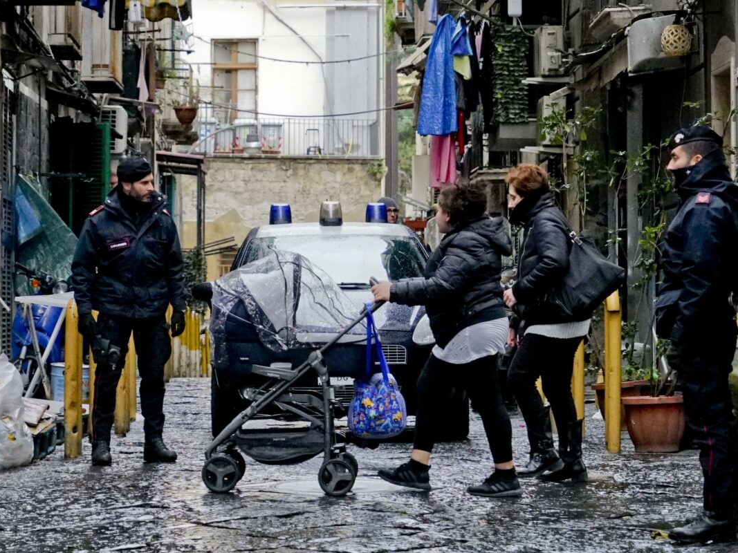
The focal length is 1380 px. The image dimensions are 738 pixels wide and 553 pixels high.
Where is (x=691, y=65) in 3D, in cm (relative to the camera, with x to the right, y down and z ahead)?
(300, -197, 1288)

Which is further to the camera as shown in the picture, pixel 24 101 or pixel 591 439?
pixel 24 101

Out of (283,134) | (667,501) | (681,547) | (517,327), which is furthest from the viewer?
(283,134)

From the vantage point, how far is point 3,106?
14.4 m

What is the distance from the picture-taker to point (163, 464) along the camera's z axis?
8809 mm

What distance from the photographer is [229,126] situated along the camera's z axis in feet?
133

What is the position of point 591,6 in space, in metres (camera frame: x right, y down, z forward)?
(2.82, -3.43, 17.56)

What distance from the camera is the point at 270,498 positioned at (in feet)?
24.0

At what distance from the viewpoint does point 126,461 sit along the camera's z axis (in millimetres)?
8963

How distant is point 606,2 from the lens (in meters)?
16.9

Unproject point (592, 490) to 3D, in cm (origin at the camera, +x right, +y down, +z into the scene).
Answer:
(123, 118, 759)

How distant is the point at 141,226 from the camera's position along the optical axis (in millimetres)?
8987

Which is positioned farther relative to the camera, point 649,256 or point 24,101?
point 24,101

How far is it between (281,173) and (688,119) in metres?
27.0

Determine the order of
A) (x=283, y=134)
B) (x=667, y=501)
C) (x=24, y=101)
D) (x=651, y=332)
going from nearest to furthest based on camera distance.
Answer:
(x=667, y=501), (x=651, y=332), (x=24, y=101), (x=283, y=134)

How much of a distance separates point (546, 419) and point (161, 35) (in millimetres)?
25711

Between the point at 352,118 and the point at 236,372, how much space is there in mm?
31835

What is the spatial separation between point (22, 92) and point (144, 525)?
1038 cm

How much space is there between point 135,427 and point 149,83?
1678 centimetres

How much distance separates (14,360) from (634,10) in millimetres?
6730

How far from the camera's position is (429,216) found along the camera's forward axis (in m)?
34.5

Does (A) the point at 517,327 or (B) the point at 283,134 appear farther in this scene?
(B) the point at 283,134

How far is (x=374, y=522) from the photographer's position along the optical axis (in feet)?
21.2
